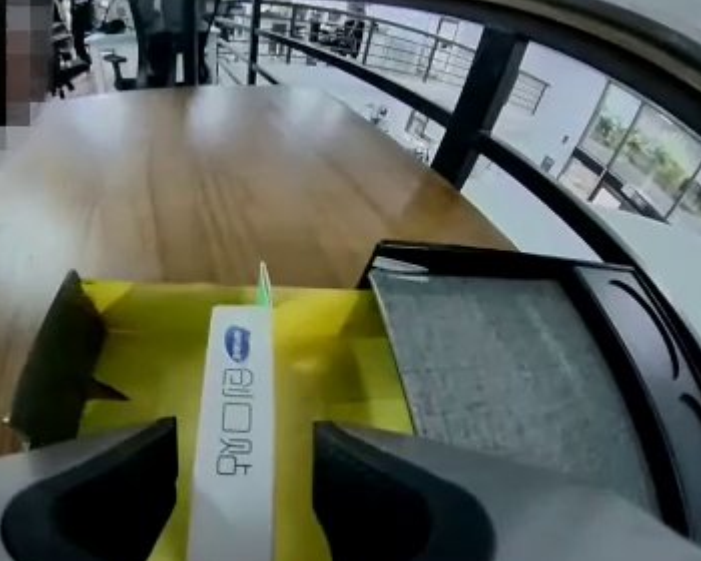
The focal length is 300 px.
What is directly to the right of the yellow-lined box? a black tray with a grey inside
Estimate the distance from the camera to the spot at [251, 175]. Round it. 0.31 meters
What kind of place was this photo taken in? It was taken at a wooden table beside a black railing in an office-like indoor space.
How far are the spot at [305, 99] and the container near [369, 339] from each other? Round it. 0.55 meters
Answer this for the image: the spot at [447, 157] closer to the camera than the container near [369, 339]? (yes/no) no
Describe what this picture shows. A gripper's two dark fingers are on either side of a slim white package over an open yellow-lined box, with a black-edged grey tray beside it on a table.
